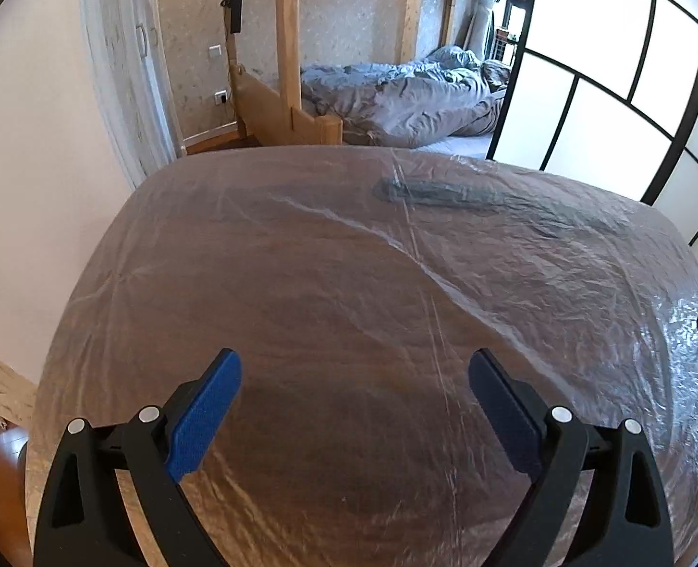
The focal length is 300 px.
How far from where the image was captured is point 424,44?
2.09 m

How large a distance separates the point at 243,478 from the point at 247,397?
37 millimetres

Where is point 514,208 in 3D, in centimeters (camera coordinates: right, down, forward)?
(12.9, -5.8, 19.9)

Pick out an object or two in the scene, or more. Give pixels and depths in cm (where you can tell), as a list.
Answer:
- counter (336, 308): 14.5 cm
- wrinkled clear plastic sheet (524, 269)
- rumpled grey duvet (404, 102): 121.8 cm

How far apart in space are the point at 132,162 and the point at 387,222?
39.0 cm

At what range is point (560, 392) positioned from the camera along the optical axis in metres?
0.12

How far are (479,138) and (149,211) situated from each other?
1473mm

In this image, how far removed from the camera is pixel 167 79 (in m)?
1.39

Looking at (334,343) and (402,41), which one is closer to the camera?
(334,343)

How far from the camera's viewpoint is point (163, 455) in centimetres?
5.5

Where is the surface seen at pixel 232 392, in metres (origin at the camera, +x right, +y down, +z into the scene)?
(-0.045, 0.042, 0.103)

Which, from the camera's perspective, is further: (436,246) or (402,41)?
(402,41)

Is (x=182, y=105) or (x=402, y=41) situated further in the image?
(x=402, y=41)

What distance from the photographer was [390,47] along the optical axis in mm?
2112

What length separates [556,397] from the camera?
0.12 metres

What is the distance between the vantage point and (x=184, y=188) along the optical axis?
20.5 cm

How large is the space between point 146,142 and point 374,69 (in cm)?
198.9

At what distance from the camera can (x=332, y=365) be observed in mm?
128
